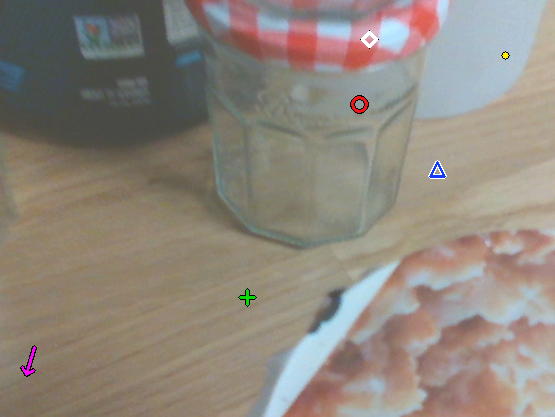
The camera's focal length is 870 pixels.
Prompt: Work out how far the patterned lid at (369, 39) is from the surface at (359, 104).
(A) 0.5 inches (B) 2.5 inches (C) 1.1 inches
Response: C

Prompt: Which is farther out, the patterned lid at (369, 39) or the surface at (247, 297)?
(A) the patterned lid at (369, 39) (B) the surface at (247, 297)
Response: B

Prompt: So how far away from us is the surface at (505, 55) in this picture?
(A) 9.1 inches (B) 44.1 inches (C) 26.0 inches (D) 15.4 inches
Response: D

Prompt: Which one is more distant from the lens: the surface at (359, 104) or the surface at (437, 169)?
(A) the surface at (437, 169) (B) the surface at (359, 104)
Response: A

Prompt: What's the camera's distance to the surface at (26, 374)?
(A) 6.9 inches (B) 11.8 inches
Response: B

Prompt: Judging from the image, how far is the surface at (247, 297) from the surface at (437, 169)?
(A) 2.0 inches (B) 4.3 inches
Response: B

